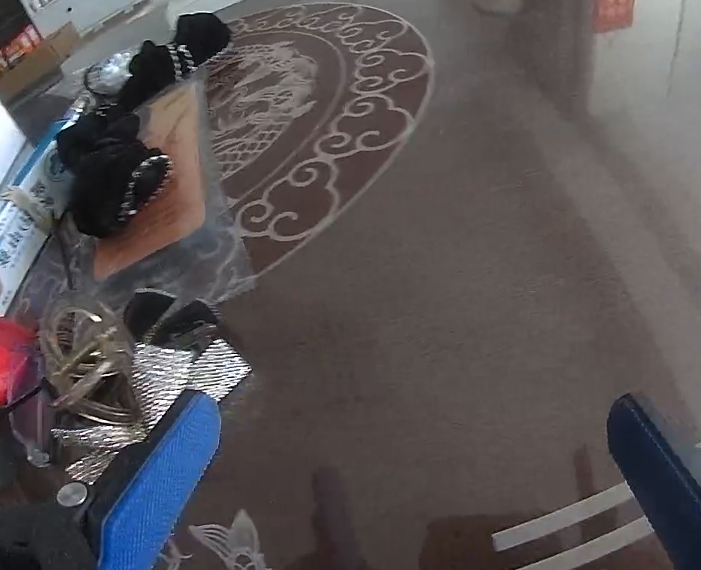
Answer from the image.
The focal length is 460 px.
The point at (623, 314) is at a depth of 5.7 inches.
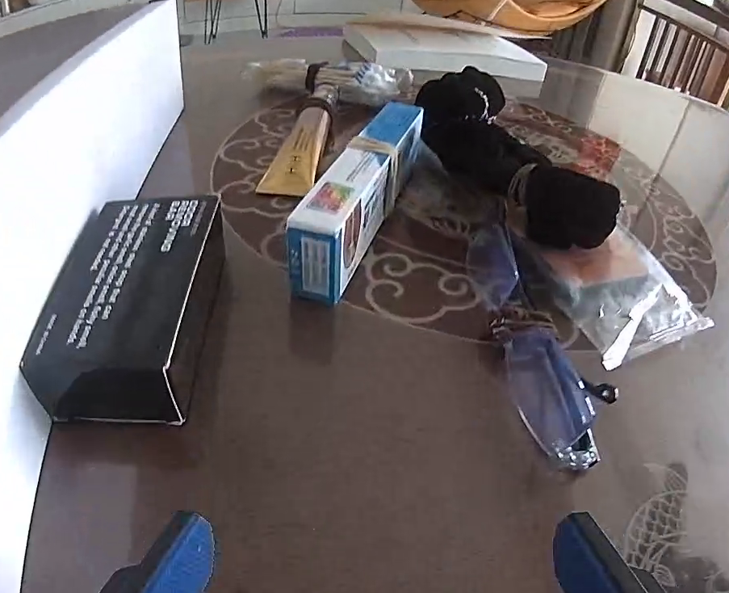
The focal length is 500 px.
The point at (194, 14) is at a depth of 89.8 inches.
